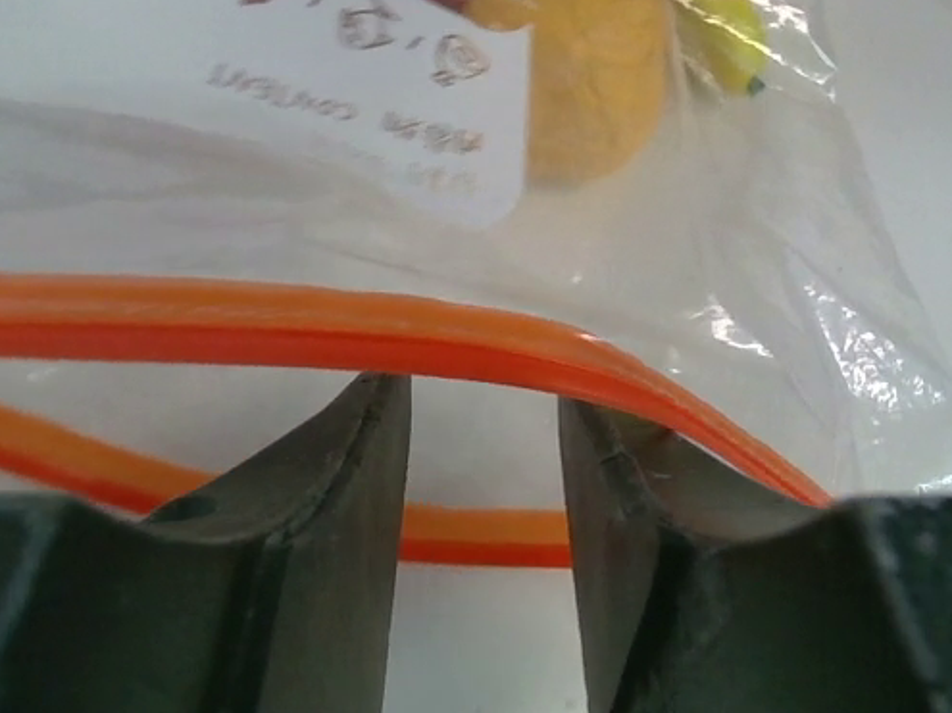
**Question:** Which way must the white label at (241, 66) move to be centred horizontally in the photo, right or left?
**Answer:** Right.

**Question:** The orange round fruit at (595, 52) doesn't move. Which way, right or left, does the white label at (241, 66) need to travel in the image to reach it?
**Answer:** Right.

